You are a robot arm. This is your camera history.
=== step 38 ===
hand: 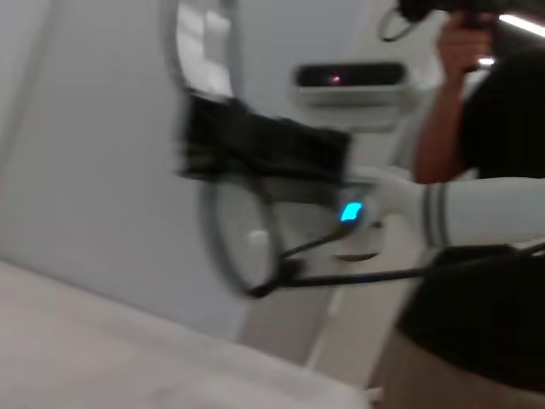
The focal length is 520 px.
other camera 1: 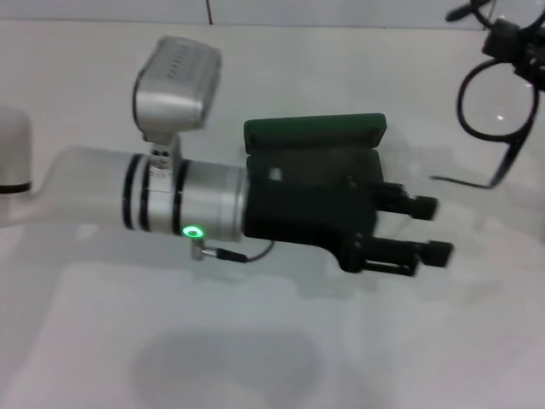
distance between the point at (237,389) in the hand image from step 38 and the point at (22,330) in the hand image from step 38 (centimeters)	24.2
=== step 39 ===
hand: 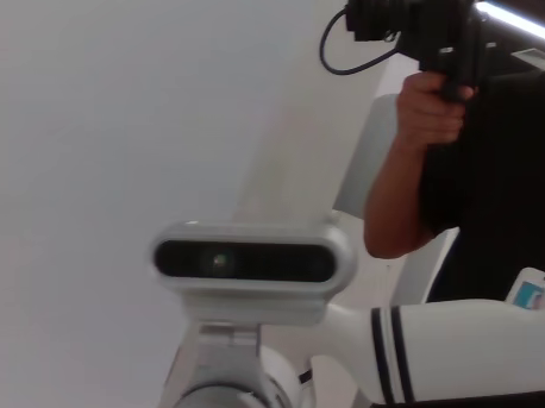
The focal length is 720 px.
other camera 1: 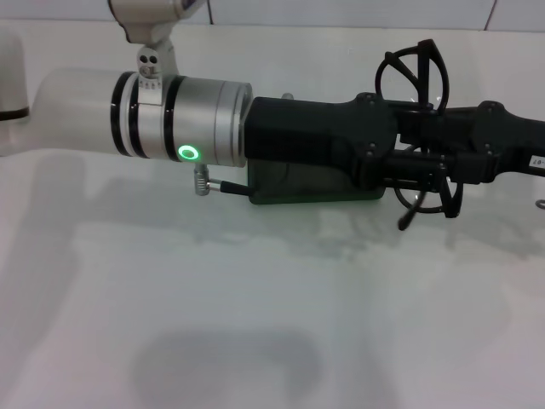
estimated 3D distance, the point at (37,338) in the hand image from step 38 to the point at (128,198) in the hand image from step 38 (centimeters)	20.7
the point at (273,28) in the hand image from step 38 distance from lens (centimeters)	65.5
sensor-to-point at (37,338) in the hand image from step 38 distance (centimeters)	54.8
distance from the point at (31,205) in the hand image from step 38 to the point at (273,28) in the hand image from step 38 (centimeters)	38.6
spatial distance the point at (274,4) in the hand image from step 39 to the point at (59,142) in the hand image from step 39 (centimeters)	23.4
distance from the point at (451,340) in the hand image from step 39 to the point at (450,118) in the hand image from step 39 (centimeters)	31.8
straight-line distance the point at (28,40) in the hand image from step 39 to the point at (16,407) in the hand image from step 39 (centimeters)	33.2
